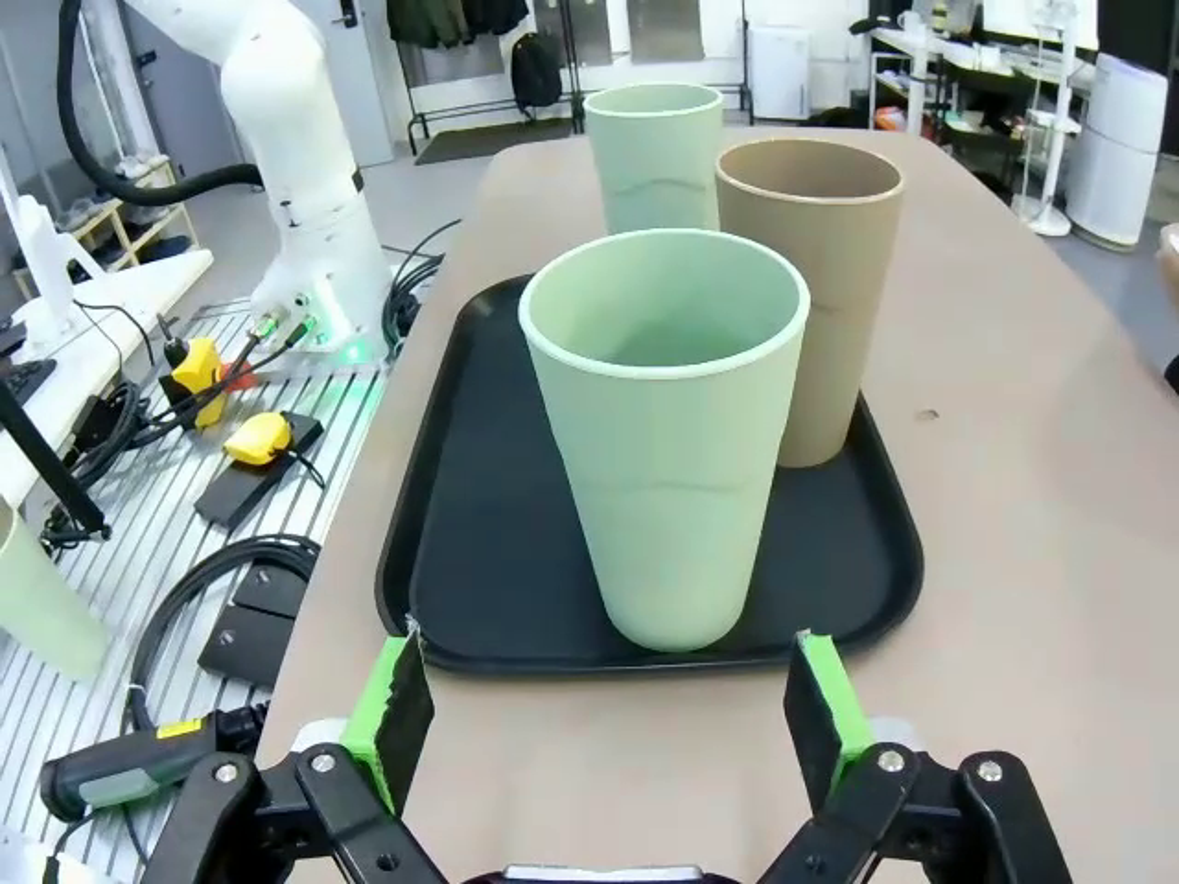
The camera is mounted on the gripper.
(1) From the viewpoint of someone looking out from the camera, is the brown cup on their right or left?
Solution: right
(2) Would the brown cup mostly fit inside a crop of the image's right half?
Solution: yes
